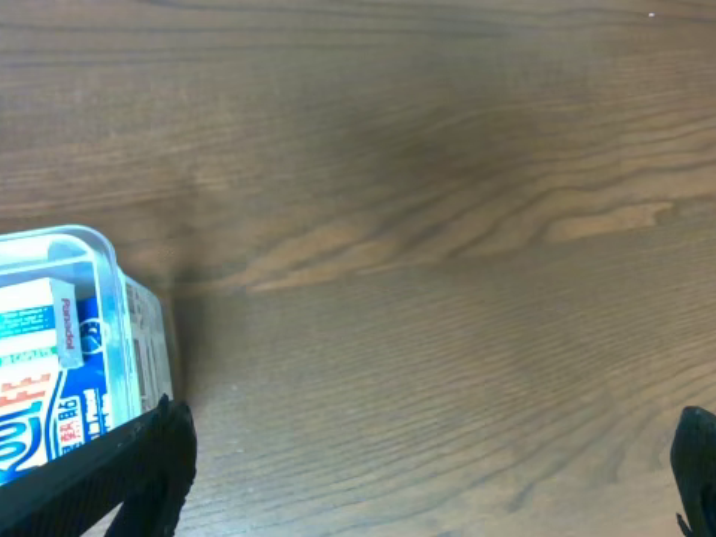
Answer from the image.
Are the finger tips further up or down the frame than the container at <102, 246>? Down.
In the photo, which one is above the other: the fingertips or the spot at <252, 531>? The fingertips.
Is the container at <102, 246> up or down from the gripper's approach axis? Down.
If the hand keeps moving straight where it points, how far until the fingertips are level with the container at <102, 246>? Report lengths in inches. ~5.9 inches.
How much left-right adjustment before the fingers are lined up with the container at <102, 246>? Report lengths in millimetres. 167 millimetres left.
